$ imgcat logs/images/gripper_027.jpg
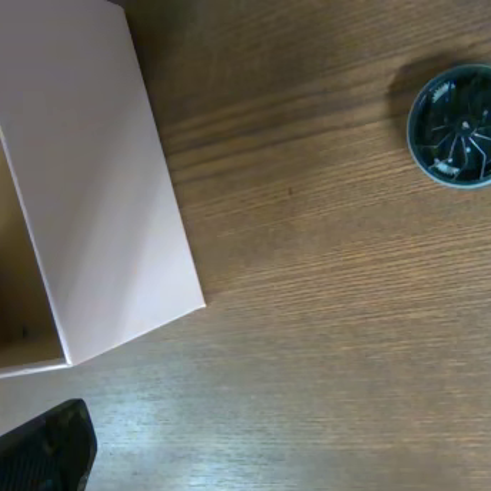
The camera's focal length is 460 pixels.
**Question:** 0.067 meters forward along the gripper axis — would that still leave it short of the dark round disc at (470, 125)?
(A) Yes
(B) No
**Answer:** A

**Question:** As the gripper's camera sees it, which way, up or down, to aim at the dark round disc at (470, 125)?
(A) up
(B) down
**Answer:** A

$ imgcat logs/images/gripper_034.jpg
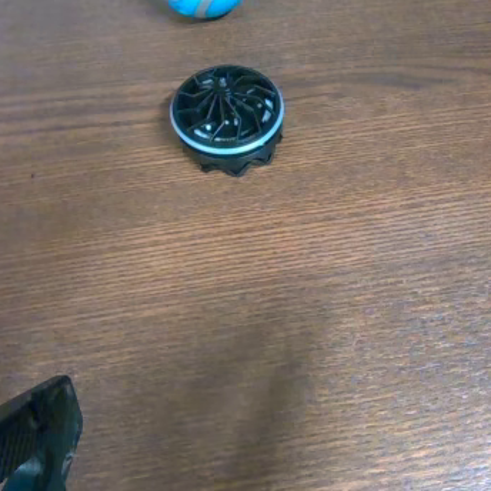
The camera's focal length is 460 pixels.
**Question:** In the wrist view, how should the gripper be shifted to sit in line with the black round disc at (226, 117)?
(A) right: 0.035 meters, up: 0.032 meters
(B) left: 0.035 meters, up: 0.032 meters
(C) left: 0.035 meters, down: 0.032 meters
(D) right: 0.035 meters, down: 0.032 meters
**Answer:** B

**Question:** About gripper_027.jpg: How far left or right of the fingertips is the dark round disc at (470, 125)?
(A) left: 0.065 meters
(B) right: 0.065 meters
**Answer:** B

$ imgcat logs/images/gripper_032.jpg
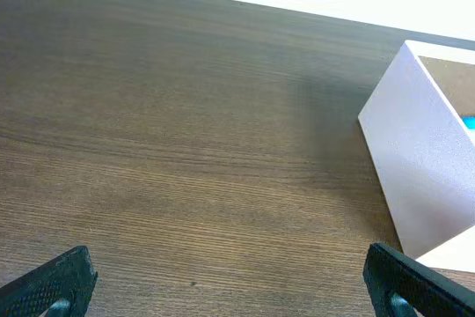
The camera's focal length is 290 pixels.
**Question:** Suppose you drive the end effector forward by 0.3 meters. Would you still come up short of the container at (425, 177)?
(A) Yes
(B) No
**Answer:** B

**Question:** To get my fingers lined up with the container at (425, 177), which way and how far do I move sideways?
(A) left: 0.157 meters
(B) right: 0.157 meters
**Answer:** B

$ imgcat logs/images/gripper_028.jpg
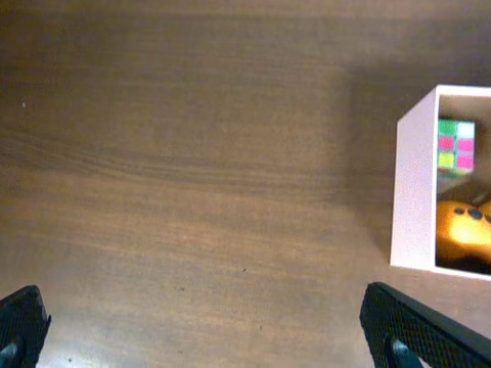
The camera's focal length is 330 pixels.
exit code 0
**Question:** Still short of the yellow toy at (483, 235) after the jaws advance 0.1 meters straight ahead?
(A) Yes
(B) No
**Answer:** A

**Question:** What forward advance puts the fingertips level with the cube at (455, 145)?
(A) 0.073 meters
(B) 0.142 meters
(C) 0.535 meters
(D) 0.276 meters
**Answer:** D

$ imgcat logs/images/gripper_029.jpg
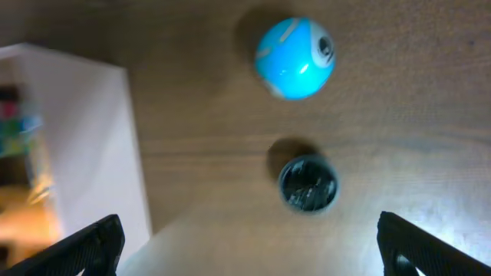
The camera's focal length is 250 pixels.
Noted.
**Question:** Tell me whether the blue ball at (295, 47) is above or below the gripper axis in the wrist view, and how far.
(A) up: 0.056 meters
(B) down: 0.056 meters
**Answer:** A

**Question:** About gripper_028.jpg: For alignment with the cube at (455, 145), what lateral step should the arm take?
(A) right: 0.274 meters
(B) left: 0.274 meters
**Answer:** A

